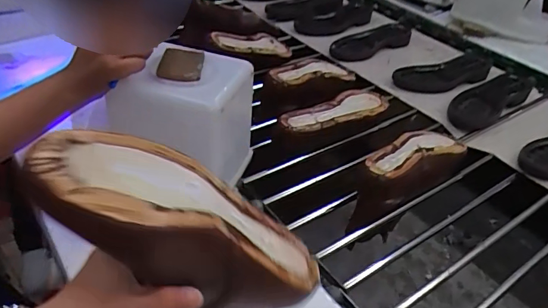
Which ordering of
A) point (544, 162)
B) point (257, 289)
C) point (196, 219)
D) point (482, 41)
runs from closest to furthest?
point (196, 219) < point (257, 289) < point (544, 162) < point (482, 41)

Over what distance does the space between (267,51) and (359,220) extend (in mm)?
537

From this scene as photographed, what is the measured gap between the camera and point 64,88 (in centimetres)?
51.4

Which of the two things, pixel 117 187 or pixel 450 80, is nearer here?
pixel 117 187

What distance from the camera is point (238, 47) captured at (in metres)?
0.98

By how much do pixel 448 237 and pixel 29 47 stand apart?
38.42 inches

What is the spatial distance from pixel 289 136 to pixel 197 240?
0.49 meters

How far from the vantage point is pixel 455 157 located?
74.8 centimetres

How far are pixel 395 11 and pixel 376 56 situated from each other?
42.2 centimetres

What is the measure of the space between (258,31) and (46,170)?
0.90 meters

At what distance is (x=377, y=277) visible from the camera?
2.520ft

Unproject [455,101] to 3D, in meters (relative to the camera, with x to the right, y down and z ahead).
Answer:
(0.401, -0.115, 0.979)

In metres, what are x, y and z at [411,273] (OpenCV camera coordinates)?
(0.249, 0.217, 0.799)

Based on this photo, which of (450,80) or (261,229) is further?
(450,80)

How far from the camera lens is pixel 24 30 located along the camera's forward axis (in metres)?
1.01

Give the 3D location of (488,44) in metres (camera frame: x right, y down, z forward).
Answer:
(0.590, -0.301, 1.217)

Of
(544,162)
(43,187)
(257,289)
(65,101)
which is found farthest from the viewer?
(544,162)

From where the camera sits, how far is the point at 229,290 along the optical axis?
335mm

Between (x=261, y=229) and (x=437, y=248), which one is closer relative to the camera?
(x=261, y=229)

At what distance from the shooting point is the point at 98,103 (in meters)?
0.53

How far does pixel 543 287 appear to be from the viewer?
0.77m

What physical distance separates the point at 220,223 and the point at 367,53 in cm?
98.7

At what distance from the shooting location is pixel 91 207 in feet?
0.83
